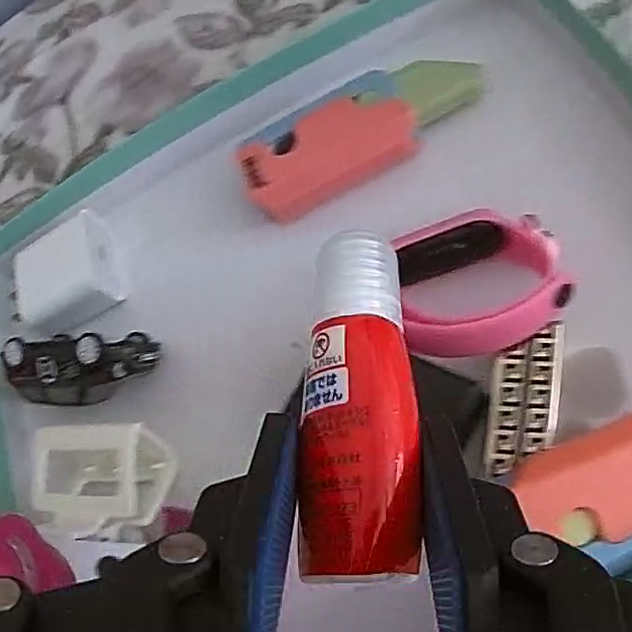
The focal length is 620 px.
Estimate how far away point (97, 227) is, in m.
0.258
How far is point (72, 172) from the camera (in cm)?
30.2
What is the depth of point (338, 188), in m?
0.234
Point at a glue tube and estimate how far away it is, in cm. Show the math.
Position in the image: (357, 420)
Edge pixels: (302, 407), (416, 405)
Apparent span = sqrt((416 - 302)^2 + (407 - 405)^2) = 114 px
Physical span ≈ 2.2 cm
Distance from the camera = focal length * physical span / apparent span = 620 * 2.2 / 114 = 12.0 cm
